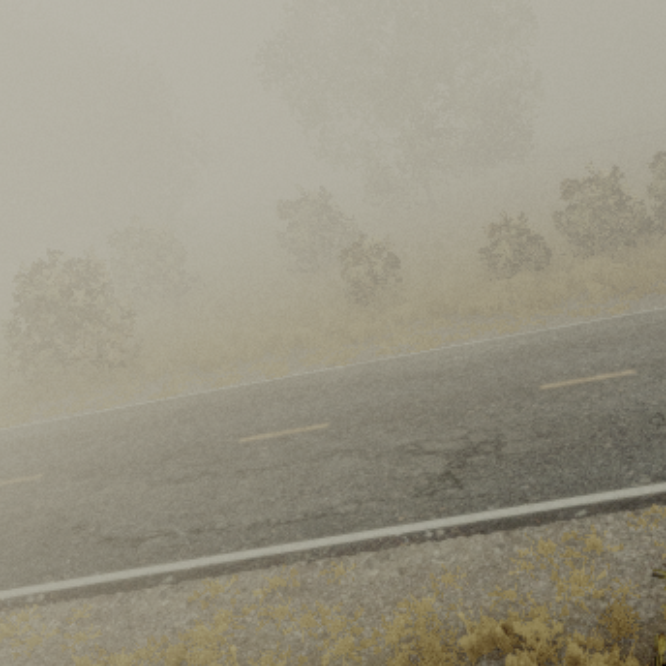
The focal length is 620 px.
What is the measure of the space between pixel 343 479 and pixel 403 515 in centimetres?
160

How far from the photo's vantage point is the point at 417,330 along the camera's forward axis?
56.2 feet

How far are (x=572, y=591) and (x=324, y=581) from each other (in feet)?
10.5

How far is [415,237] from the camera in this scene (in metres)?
29.8

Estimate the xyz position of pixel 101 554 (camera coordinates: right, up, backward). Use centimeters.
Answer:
(-348, -343, -966)

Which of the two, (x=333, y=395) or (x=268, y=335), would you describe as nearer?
(x=333, y=395)

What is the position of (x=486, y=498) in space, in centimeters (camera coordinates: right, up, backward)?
(220, -235, -836)

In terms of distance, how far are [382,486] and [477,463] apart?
152 cm

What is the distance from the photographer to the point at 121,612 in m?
8.40

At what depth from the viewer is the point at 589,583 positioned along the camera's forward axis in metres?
6.37

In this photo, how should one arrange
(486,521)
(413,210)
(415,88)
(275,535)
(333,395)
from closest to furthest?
(486,521) < (275,535) < (333,395) < (415,88) < (413,210)

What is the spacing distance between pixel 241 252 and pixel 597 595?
33.3 meters

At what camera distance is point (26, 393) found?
63.7ft

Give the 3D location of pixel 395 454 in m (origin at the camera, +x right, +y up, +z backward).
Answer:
(1.07, -2.04, -10.17)

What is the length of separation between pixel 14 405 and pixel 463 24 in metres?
30.9

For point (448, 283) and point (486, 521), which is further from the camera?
point (448, 283)

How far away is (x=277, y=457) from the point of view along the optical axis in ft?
36.6

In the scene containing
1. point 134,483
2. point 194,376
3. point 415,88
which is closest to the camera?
point 134,483

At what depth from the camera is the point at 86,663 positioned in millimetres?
7409

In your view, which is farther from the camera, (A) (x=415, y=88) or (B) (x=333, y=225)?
(A) (x=415, y=88)

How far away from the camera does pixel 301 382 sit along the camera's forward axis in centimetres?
1489

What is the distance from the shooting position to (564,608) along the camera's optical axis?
6.07 metres
